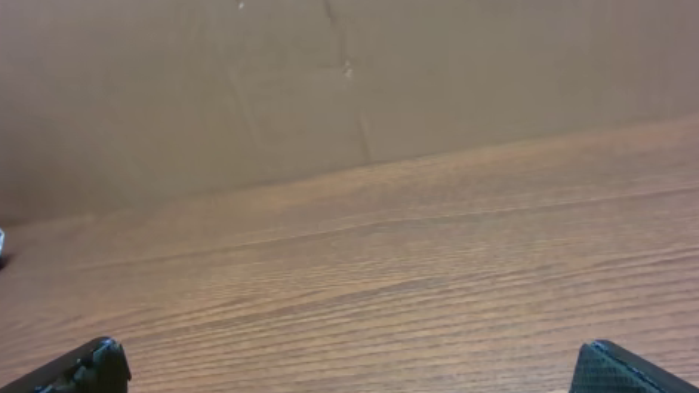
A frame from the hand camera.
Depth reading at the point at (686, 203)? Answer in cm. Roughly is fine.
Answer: Approximately 41cm
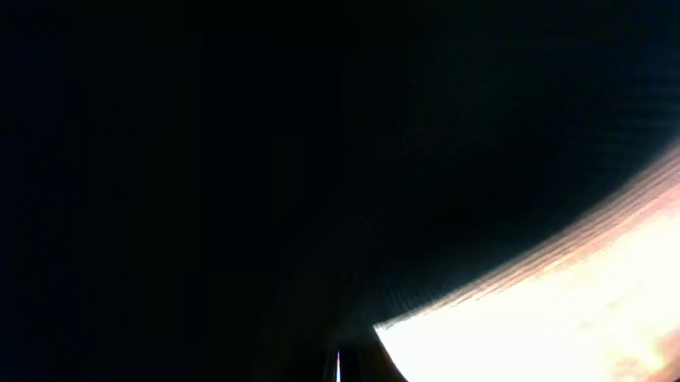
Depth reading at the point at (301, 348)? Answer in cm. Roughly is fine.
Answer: Approximately 6cm
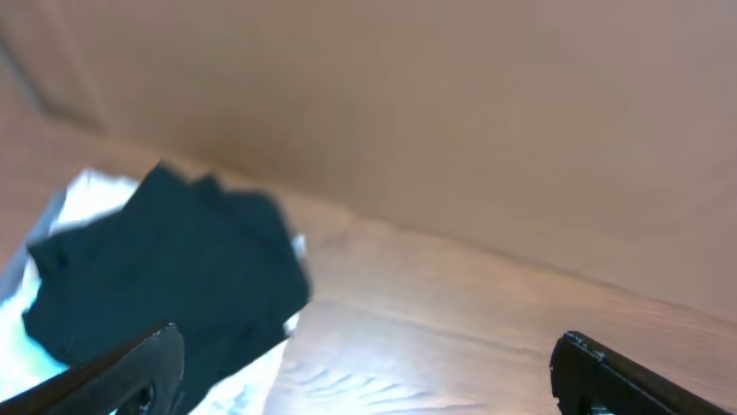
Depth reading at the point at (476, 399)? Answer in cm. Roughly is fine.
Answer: Approximately 55cm
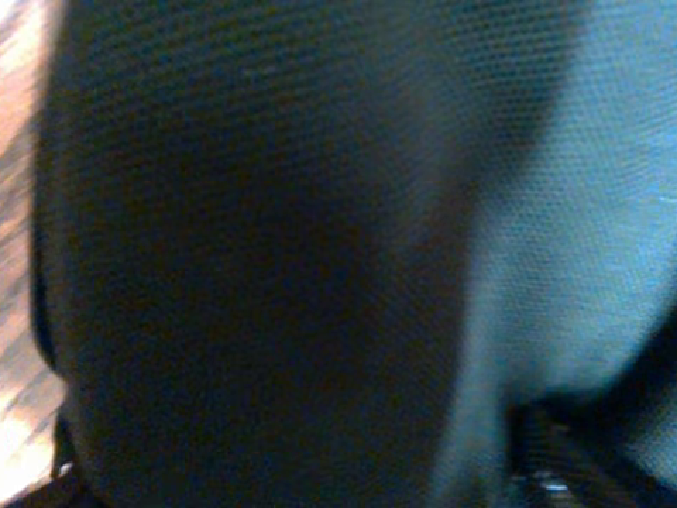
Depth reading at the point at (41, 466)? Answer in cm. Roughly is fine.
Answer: Approximately 11cm
